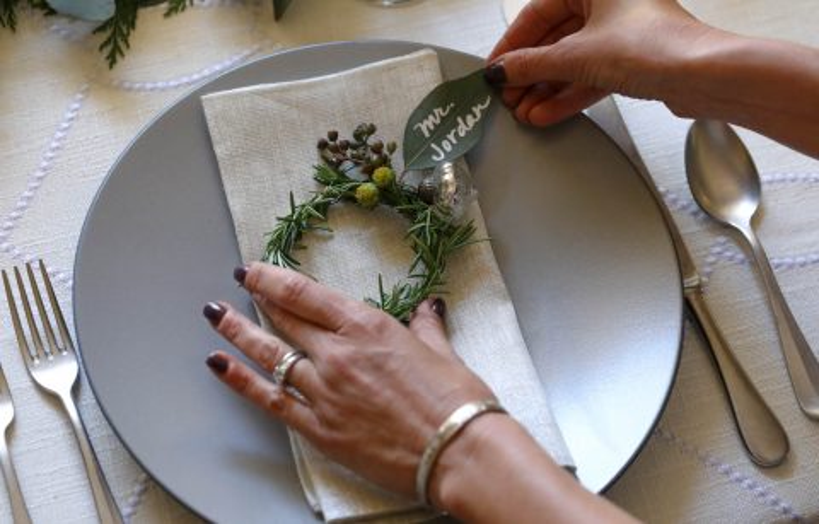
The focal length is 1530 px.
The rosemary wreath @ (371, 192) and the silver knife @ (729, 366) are 190 mm apart.
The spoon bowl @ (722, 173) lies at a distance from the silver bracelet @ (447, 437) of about 230 mm.
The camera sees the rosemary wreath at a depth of 722 mm.
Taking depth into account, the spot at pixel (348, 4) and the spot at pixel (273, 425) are 259 mm apart.
